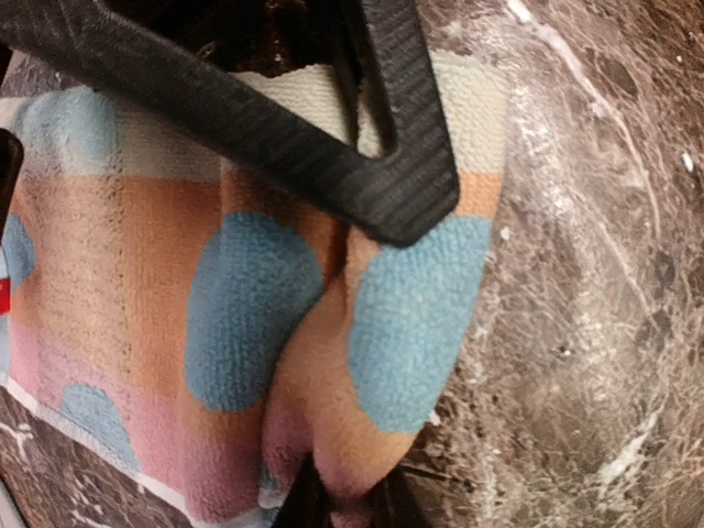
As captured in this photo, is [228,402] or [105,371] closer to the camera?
[228,402]

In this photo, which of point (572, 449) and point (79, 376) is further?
point (79, 376)

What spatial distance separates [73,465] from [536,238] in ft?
0.704

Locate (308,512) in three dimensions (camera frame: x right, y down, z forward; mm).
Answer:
(-7, 49, 64)

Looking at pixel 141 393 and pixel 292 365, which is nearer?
pixel 292 365

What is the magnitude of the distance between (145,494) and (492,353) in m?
0.144

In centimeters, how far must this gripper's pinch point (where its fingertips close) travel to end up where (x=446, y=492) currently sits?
3.1

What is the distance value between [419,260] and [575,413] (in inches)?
2.74

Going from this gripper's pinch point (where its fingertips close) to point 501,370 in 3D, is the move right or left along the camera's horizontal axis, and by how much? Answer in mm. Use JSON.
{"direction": "right", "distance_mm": 39}

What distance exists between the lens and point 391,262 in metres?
0.064

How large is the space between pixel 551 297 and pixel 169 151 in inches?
4.20

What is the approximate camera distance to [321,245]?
8.1 centimetres

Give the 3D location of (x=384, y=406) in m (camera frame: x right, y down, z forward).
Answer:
(0.008, 0.026, 0.067)

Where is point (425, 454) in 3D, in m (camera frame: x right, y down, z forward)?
(0.023, 0.053, 0.096)

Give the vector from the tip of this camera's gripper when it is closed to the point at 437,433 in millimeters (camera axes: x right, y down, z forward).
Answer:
(23, -8, 2)

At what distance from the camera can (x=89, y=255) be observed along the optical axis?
0.099 m

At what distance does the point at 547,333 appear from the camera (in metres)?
0.087

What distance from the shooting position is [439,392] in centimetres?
7.1

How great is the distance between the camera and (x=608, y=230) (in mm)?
81

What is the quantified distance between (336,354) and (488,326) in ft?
0.139

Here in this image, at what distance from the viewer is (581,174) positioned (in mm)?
83

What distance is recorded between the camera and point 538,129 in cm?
8.5

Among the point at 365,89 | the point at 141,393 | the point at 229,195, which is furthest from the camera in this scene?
the point at 141,393

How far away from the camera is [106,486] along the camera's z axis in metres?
0.129

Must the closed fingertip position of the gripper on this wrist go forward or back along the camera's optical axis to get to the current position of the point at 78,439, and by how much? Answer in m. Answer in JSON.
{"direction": "forward", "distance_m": 0.025}

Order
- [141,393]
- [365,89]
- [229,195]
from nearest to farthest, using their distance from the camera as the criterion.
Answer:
1. [365,89]
2. [229,195]
3. [141,393]

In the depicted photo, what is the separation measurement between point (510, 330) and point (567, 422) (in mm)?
33
